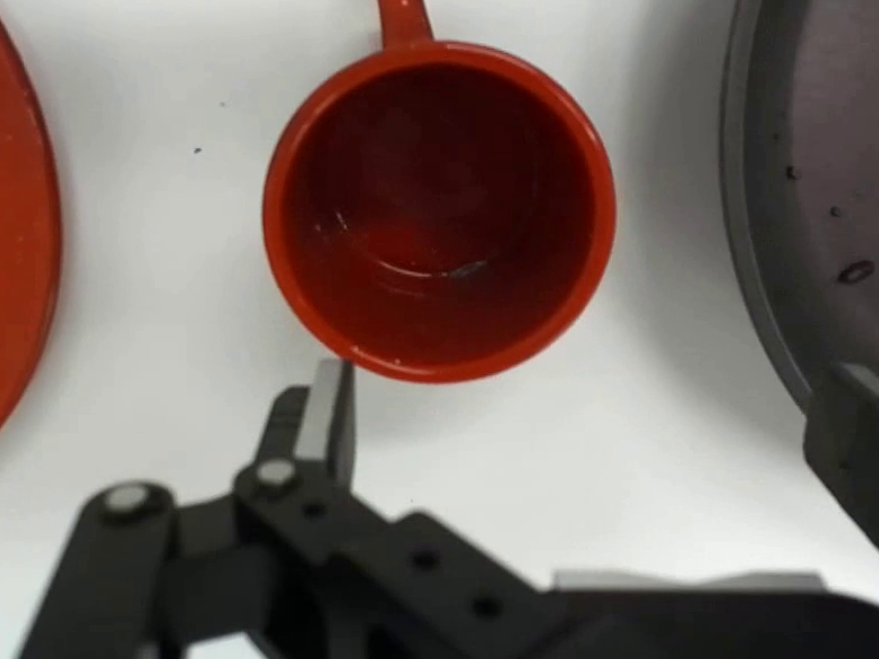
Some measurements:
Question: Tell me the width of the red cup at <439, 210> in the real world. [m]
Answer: about 0.089m

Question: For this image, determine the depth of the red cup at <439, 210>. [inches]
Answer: about 11.7in

